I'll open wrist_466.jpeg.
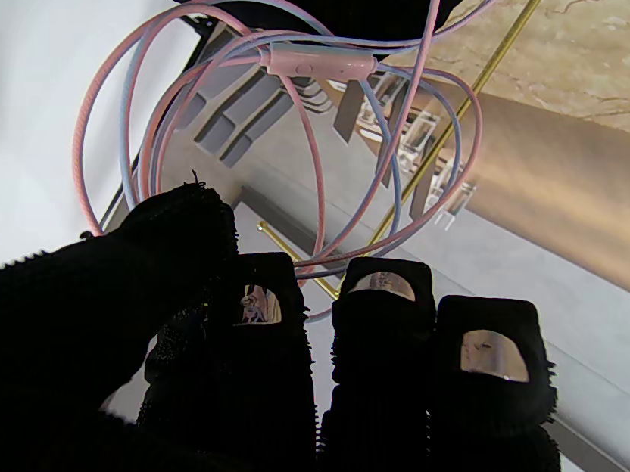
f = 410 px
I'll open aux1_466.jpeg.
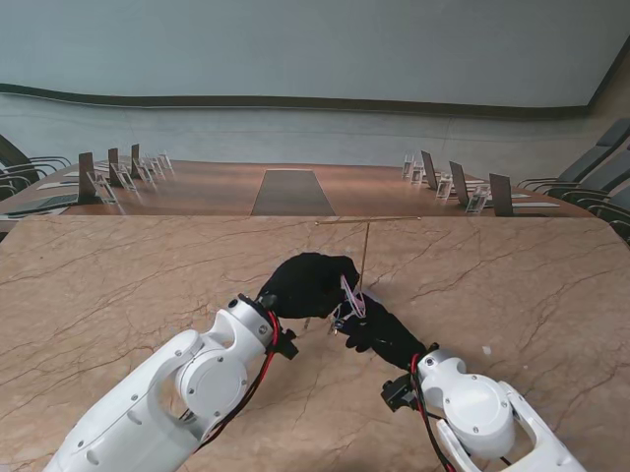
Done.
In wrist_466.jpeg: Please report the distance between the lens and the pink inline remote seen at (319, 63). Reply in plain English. The camera is 14.4 centimeters from the pink inline remote seen at (319, 63).
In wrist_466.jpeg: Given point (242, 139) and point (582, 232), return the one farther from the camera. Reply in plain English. Looks like point (242, 139).
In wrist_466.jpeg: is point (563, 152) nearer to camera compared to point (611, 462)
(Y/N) N.
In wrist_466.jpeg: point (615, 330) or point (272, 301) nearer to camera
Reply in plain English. That's point (272, 301).
